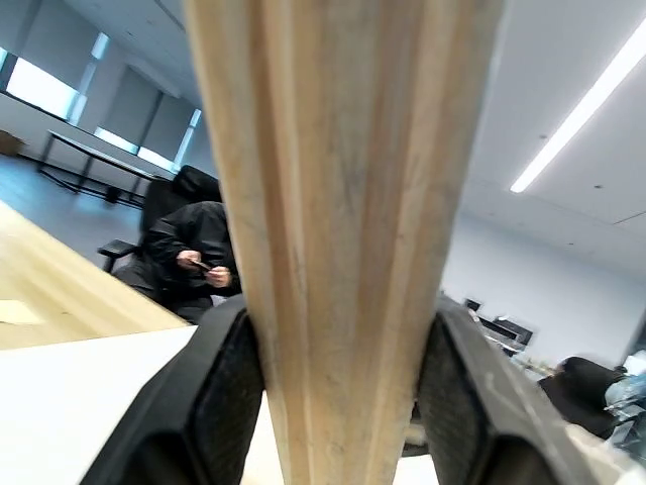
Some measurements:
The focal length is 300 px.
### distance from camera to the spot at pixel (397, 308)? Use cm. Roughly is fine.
7 cm or so.

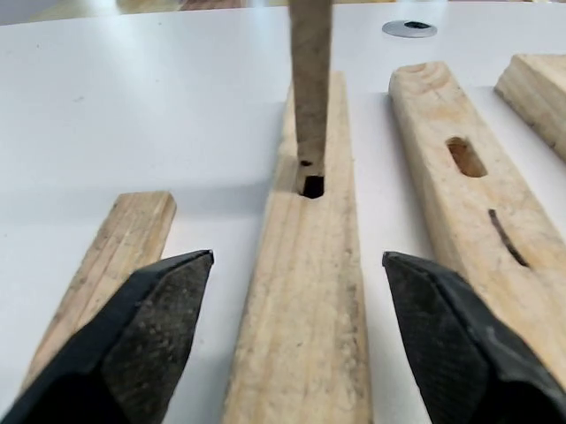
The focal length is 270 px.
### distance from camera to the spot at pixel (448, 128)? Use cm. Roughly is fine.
15 cm or so.

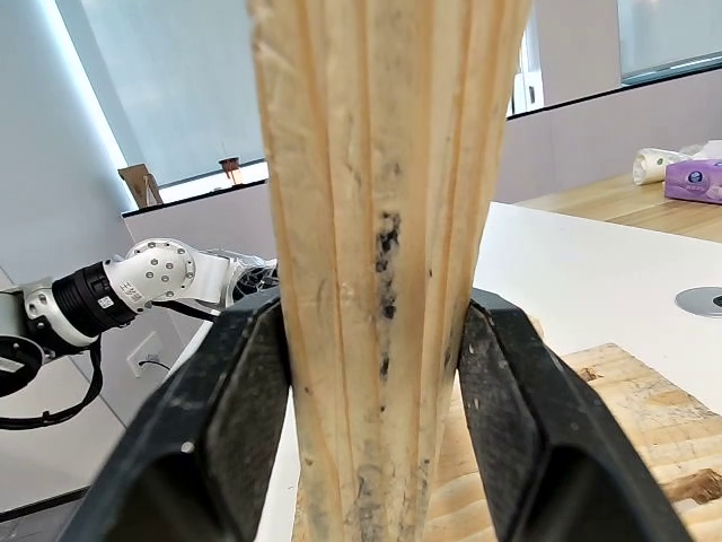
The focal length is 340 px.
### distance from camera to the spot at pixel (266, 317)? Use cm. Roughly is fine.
7 cm or so.

